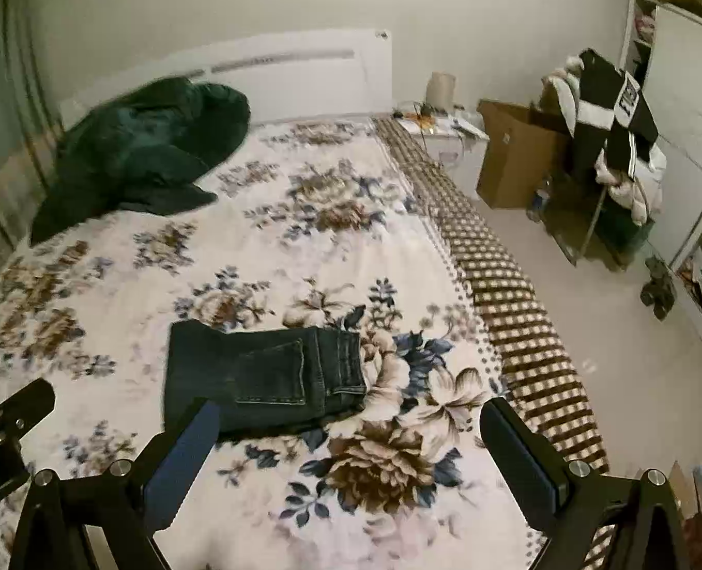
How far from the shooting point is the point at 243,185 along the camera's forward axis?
849mm

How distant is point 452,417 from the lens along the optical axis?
39.6 cm

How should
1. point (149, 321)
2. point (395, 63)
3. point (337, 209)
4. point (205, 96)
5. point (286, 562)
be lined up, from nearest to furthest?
1. point (286, 562)
2. point (149, 321)
3. point (337, 209)
4. point (205, 96)
5. point (395, 63)

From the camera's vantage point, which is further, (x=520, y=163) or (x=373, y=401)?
(x=520, y=163)

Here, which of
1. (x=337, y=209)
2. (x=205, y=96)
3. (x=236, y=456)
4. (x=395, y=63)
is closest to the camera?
(x=236, y=456)

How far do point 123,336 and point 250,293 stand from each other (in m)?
0.275

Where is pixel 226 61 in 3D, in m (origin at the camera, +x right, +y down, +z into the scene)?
(-0.535, -0.990, 1.055)

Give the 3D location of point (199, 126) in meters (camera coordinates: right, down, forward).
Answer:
(-0.554, -0.598, 0.972)

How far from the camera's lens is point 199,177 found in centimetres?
88.2

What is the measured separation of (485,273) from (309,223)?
0.393 m

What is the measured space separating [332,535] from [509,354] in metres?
0.376

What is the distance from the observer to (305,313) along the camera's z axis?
1.736 feet

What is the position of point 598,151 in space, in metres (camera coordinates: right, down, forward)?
(1.051, -0.596, 0.957)

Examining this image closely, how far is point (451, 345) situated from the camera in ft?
1.563

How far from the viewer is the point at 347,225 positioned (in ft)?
2.268

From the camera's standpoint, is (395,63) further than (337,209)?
Yes

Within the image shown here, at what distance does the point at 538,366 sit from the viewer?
1.444 ft

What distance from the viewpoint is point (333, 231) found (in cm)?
68.0

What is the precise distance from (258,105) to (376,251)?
1051 mm

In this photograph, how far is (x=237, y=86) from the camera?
3.741ft

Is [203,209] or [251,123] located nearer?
[203,209]

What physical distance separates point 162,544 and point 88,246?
0.809m

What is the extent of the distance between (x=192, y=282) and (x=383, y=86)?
1218mm
